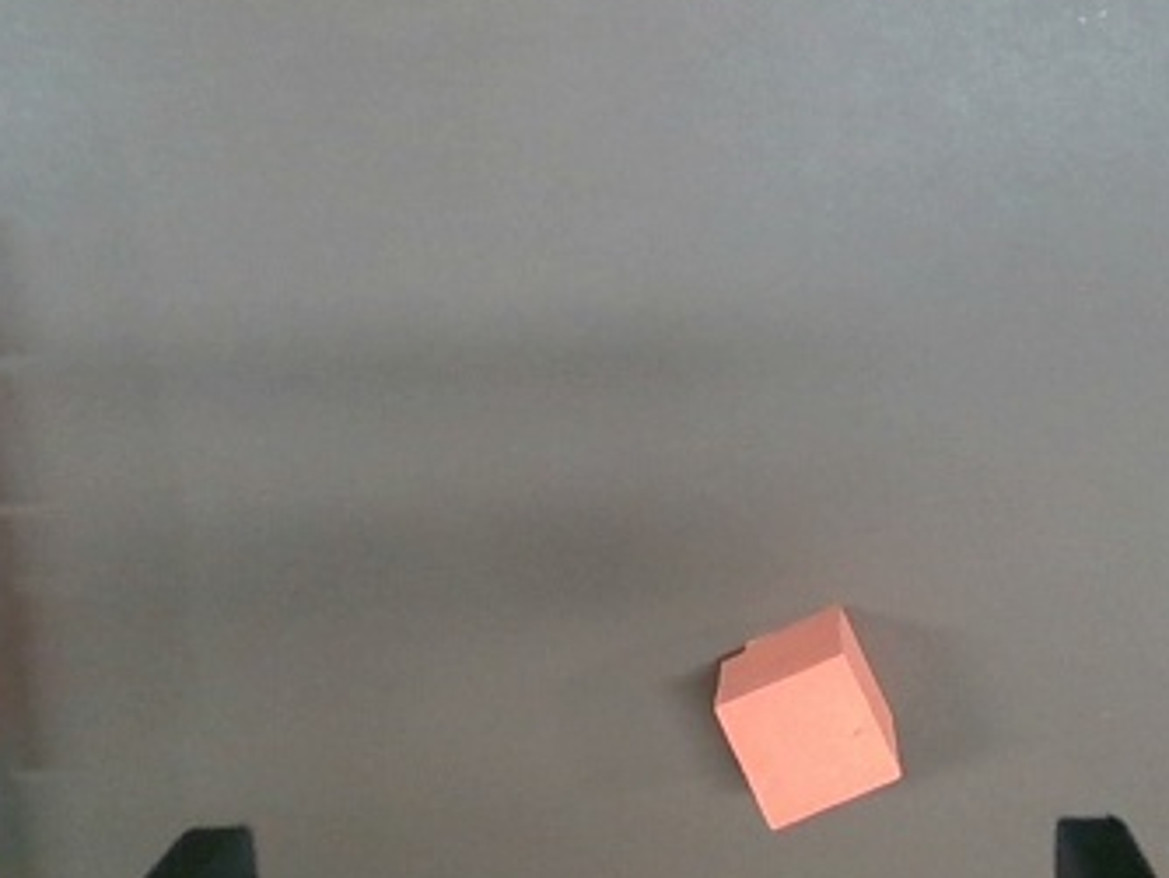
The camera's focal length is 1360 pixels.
Measured across, the cube seen at (x=806, y=725) comes to 65 mm.
